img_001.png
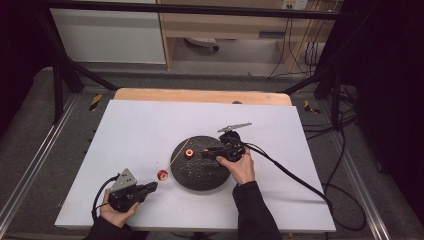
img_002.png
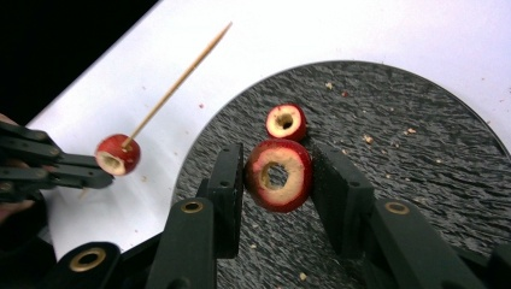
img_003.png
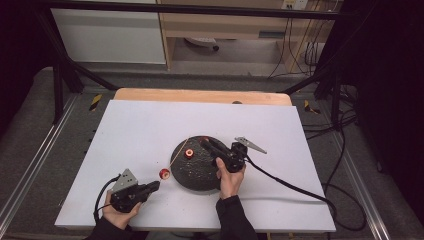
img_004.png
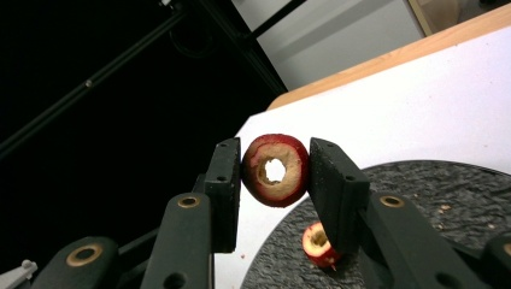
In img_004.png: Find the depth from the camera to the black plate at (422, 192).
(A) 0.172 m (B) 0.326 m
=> A
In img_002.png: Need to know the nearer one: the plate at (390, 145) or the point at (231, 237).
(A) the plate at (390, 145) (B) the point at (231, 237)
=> B
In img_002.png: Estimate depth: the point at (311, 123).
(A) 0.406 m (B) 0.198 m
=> B
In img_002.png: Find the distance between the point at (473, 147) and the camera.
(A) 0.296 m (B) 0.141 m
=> B
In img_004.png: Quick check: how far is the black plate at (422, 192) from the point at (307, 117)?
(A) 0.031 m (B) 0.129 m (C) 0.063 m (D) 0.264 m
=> D
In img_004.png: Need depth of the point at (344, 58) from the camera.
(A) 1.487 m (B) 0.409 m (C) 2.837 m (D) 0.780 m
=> A
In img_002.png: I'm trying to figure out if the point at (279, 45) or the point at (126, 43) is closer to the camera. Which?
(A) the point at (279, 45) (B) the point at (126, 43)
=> A
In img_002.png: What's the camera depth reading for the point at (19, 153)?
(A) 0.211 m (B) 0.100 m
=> A
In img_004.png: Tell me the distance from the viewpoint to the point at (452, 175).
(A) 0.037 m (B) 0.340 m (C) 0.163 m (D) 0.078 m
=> C
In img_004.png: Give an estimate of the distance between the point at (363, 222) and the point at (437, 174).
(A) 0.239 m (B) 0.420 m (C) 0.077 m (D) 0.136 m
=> D
